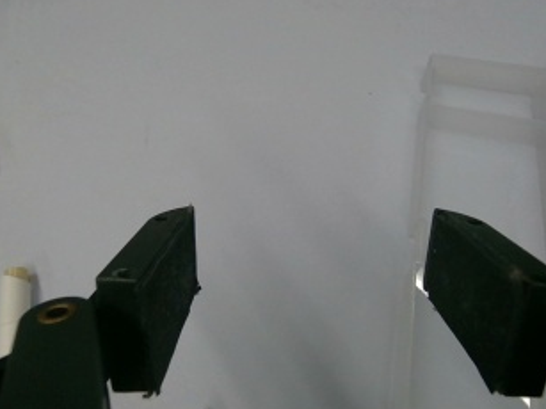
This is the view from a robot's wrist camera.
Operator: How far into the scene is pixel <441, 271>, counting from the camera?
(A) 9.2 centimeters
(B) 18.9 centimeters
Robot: (A)
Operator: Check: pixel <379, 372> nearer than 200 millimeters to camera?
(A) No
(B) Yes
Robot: (B)
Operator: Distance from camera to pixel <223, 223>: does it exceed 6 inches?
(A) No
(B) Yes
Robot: (B)
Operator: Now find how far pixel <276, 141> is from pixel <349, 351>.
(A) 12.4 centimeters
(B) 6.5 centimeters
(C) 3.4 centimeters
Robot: (A)
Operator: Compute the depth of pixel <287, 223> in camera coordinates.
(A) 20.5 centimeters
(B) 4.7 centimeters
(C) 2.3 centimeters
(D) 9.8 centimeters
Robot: (A)
